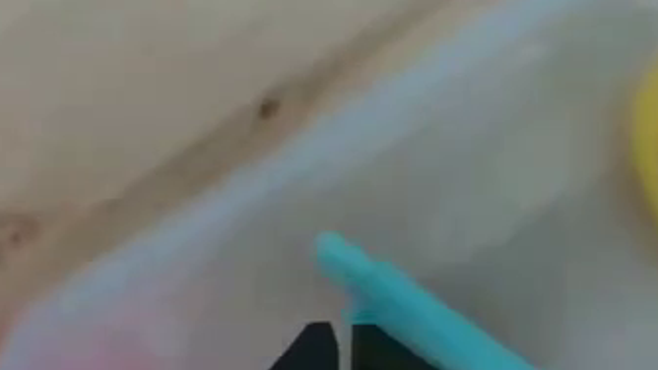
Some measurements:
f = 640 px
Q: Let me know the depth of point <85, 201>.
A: about 11.8 cm
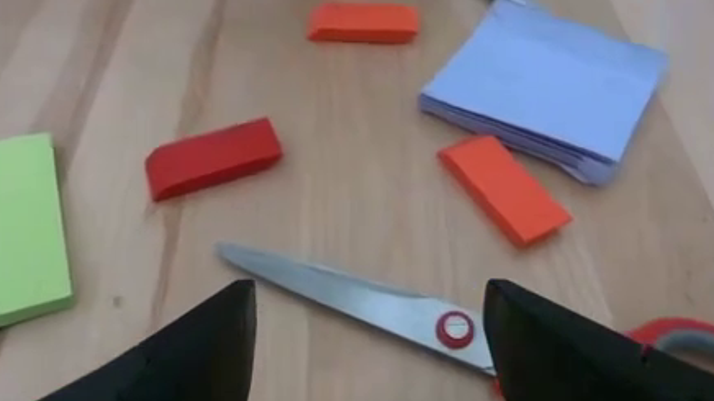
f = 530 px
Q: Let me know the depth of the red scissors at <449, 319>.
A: about 15.6 cm
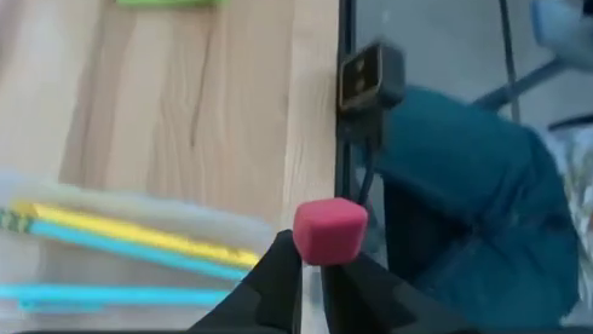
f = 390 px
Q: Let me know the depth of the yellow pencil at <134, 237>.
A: about 21.0 cm
